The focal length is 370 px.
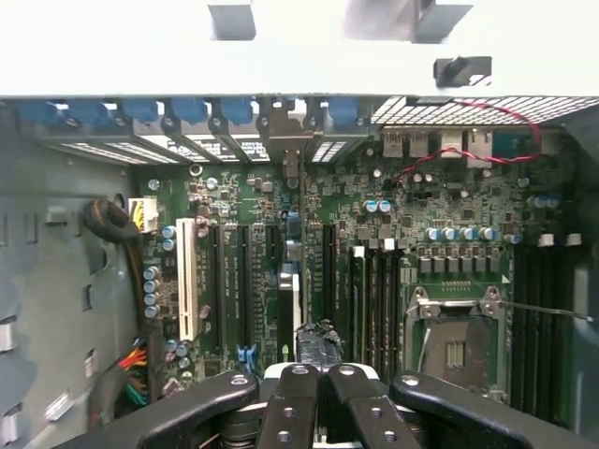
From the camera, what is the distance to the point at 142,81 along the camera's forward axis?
11.6 centimetres

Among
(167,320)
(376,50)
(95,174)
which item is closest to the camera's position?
(376,50)

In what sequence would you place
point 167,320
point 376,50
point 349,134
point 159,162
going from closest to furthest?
point 376,50 < point 349,134 < point 159,162 < point 167,320

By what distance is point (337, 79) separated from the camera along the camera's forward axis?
0.117m

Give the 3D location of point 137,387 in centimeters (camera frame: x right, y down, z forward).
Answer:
(-10.5, 10.4, 23.8)

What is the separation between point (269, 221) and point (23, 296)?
152 millimetres

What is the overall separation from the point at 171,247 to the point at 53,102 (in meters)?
0.132

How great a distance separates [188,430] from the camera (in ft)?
0.278

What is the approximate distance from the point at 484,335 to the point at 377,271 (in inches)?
3.80

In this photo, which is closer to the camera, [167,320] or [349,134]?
[349,134]

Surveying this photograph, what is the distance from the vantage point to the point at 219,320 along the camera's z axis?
26.7 cm

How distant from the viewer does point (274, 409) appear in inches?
3.39

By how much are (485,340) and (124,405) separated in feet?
0.842

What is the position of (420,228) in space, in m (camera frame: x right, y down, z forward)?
(0.090, 0.000, 0.272)

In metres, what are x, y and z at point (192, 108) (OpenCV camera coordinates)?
(-0.042, -0.047, 0.144)

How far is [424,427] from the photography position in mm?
95

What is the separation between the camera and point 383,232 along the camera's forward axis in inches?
10.57

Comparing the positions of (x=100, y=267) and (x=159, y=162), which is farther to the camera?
(x=159, y=162)

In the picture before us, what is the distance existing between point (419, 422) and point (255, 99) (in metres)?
0.129

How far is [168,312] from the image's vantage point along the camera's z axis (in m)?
0.270

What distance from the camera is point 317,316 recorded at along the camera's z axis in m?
0.273

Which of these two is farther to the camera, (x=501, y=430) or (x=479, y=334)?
(x=479, y=334)

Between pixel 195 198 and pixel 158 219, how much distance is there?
0.104ft
